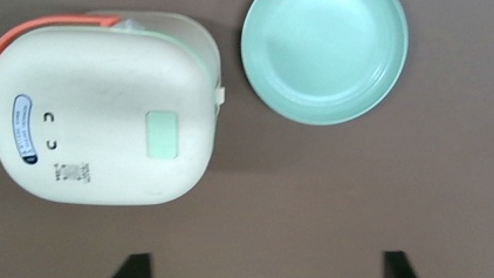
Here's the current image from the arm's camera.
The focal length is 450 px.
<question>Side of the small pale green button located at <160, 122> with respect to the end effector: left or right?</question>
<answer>left</answer>
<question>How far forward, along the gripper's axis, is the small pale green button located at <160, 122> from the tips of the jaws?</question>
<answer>roughly 234 millimeters</answer>
